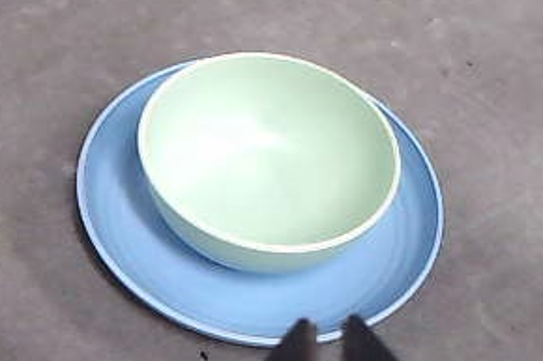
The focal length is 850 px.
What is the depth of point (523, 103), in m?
0.59
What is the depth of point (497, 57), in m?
0.62
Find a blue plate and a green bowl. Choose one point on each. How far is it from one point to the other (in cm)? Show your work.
Blue plate: pixel (248, 307), depth ≈ 43.2 cm
Green bowl: pixel (268, 156), depth ≈ 49.9 cm
Offset across the image ≈ 7.6 cm
Depth offset = 49.9 - 43.2 = 6.7 cm
Distance = sqrt(offset across the image^2 + depth offset^2) = sqrt(7.6^2 + 6.7^2) = 10.1 cm
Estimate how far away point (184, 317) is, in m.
0.41
